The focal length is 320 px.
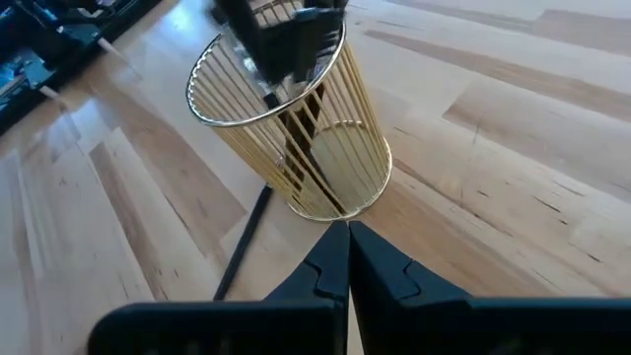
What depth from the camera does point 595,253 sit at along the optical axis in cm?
14.5

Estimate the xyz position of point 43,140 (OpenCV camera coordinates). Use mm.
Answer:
(-357, -48, 404)

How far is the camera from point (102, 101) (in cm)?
40.3

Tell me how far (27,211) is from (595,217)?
48.0 centimetres

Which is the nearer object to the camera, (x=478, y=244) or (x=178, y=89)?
(x=478, y=244)

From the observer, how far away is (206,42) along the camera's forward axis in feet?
1.249

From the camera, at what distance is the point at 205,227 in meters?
0.235

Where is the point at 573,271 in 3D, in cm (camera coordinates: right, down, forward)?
(11.5, 4.3, 14.5)

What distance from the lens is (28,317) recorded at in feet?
0.832

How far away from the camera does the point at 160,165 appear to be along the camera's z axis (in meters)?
0.293

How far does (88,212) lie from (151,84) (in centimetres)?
16.7

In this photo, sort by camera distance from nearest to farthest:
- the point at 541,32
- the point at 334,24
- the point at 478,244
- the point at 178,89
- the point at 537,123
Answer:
1. the point at 334,24
2. the point at 478,244
3. the point at 537,123
4. the point at 541,32
5. the point at 178,89

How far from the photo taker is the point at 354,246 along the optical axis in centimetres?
8.6

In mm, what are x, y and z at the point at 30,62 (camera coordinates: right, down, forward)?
(-439, -174, 475)

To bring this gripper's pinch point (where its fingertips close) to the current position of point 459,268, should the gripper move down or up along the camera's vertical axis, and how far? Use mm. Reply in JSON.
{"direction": "down", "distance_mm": 28}

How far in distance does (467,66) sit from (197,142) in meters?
0.231

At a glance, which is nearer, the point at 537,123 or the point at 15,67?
the point at 537,123

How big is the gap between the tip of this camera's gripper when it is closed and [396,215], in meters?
0.086

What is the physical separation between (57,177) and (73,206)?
0.067 m

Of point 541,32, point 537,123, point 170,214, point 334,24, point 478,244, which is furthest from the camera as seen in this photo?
point 170,214

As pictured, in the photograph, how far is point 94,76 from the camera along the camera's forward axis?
451 mm

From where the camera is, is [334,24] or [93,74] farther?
[93,74]

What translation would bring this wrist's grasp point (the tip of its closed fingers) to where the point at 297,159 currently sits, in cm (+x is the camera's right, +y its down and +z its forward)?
(-2.2, -2.8, 4.3)

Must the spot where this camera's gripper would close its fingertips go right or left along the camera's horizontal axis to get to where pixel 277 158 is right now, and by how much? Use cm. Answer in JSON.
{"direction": "left", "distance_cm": 3.2}

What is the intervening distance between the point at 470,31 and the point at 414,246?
17.4cm

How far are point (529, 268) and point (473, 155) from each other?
0.228 feet

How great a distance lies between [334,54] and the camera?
0.121 meters
